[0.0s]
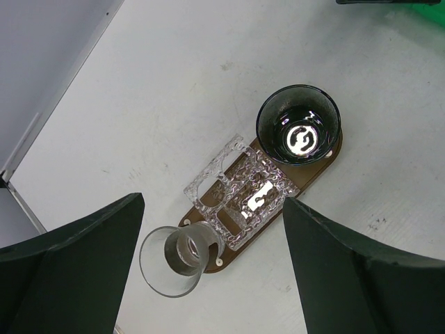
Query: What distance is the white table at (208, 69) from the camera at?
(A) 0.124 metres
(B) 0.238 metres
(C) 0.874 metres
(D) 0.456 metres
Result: (D)
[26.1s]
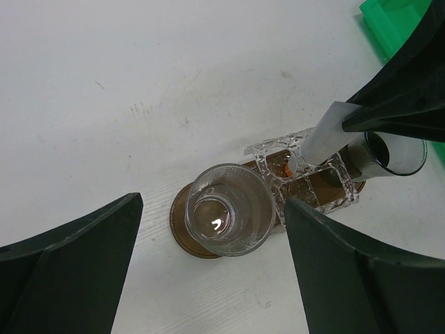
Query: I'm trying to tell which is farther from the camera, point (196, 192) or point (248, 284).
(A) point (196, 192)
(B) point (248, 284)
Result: (B)
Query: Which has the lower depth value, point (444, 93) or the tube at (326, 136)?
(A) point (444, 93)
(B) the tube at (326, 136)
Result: (A)
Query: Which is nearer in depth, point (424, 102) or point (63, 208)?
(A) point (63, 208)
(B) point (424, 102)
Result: (B)
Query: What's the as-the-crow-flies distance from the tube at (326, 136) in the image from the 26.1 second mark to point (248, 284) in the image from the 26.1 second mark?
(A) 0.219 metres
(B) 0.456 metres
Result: (A)
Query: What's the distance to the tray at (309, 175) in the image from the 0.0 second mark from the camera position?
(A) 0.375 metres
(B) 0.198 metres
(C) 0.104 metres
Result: (A)
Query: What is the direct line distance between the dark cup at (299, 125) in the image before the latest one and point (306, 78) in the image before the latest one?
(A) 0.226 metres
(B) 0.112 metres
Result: (B)
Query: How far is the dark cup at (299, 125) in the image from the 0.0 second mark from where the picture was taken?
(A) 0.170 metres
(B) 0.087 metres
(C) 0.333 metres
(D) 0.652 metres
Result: (C)
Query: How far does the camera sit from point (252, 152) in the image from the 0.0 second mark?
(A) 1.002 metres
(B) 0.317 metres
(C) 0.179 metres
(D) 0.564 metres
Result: (B)
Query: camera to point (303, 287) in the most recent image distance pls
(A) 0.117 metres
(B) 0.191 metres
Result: (A)
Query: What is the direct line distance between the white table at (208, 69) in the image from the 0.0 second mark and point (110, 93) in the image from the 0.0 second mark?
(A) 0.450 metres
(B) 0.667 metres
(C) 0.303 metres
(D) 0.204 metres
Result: (D)
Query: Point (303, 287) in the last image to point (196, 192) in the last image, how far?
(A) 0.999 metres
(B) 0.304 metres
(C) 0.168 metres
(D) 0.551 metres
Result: (C)
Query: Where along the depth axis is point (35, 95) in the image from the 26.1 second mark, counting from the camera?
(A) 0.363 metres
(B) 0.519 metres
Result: (A)
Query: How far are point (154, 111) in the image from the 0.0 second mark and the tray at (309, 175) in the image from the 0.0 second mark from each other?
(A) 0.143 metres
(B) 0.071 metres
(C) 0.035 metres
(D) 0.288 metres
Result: (D)
